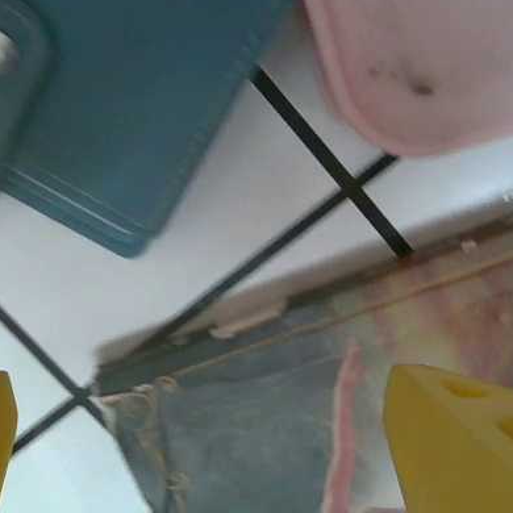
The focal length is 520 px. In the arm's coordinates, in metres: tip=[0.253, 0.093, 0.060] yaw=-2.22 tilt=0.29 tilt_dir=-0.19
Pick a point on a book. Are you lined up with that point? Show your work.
Book: at (332, 409)
Spot straight below the gripper: (220, 289)
Error right in the picture: about 0.031 m
Error up in the picture: about -0.034 m
Picture right, in the arm's axes = (cos(yaw), sin(yaw)) = (cos(-2.22), sin(-2.22)) = (-0.605, -0.797)
Picture up, in the arm's axes = (-sin(yaw), cos(yaw)) = (0.797, -0.605)
Move = error right * picture right + error up * picture up = 0.031 * (-0.605, -0.797) + (-0.034) * (0.797, -0.605) = (-0.046, -0.004) m
Goal = tip + move = (0.253, 0.093) + (-0.046, -0.004) = (0.207, 0.089) m
Distance to move = sqrt((-0.046)^2 + (-0.004)^2) = 0.046 m
Lined up (within 0.02 m)? 0.046 >= 0.02, so no
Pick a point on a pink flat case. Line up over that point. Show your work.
Pink flat case: at (450, 0)
Spot straight below the gripper: (220, 289)
Error right in the picture: about 0.053 m
Error up in the picture: about 0.071 m
Picture right, in the arm's axes = (cos(yaw), sin(yaw)) = (cos(-2.22), sin(-2.22)) = (-0.605, -0.797)
Picture up, in the arm's axes = (-sin(yaw), cos(yaw)) = (0.797, -0.605)
Move = error right * picture right + error up * picture up = 0.053 * (-0.605, -0.797) + 0.071 * (0.797, -0.605) = (0.025, -0.085) m
Goal = tip + move = (0.253, 0.093) + (0.025, -0.085) = (0.278, 0.008) m
Distance to move = sqrt(0.025^2 + (-0.085)^2) = 0.089 m
Already lined up (within 0.02 m)? 0.089 >= 0.02, so no
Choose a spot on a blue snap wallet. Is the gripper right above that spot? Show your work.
Blue snap wallet: at (30, 54)
Spot straight below the gripper: (220, 289)
Error right in the picture: about -0.039 m
Error up in the picture: about 0.062 m
Picture right, in the arm's axes = (cos(yaw), sin(yaw)) = (cos(-2.22), sin(-2.22)) = (-0.605, -0.797)
Picture up, in the arm's axes = (-sin(yaw), cos(yaw)) = (0.797, -0.605)
Move = error right * picture right + error up * picture up = -0.039 * (-0.605, -0.797) + 0.062 * (0.797, -0.605) = (0.073, -0.006) m
Goal = tip + move = (0.253, 0.093) + (0.073, -0.006) = (0.326, 0.087) m
Distance to move = sqrt(0.073^2 + (-0.006)^2) = 0.073 m
Lined up (within 0.02 m)? 0.073 >= 0.02, so no
